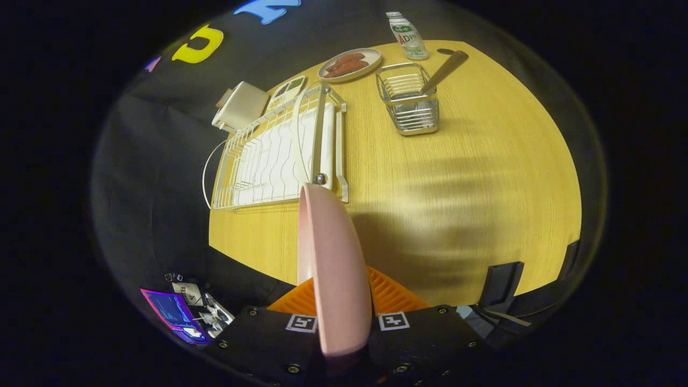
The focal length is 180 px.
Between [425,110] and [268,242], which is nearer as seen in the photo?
[425,110]

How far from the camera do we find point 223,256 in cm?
88.4

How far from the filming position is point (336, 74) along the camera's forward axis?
354 millimetres

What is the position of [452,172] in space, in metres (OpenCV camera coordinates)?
(0.139, -0.044, 0.205)

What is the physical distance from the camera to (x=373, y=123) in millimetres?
283

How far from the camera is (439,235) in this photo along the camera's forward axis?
20.1 cm

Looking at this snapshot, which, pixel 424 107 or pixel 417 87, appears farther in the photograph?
pixel 417 87

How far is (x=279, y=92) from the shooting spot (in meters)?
0.49

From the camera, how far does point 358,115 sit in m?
0.30

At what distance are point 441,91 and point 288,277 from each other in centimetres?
50.4

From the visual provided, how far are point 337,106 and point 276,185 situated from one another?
237 millimetres

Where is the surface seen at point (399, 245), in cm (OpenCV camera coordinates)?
(6.8, 7.0, 22.6)

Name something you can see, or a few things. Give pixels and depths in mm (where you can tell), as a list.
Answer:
- small square chrome wire basket (411, 105)
- spoon (446, 69)
- pink plate (330, 258)
- white plastic bottle (407, 36)
- white wire dish rack (269, 156)
- table (484, 188): 179 mm

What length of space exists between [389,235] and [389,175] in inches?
3.91

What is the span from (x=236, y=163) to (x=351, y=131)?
448 millimetres

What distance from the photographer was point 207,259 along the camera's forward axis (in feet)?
2.60

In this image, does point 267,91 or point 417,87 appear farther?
point 267,91

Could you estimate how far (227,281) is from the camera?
0.84m
